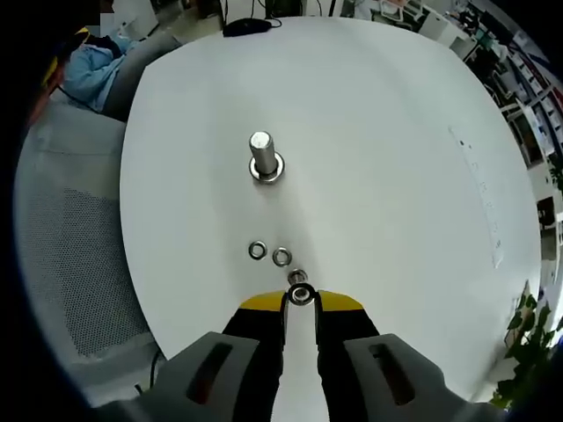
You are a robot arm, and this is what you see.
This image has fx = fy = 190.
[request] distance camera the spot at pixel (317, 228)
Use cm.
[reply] 19.1 cm
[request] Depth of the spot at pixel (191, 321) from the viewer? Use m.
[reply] 0.162 m
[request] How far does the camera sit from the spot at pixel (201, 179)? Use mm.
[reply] 195 mm
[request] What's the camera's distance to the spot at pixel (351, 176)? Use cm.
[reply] 20.4 cm
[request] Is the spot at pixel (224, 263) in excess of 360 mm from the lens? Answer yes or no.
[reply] no
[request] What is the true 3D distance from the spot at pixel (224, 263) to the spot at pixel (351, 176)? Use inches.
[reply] 6.7 in
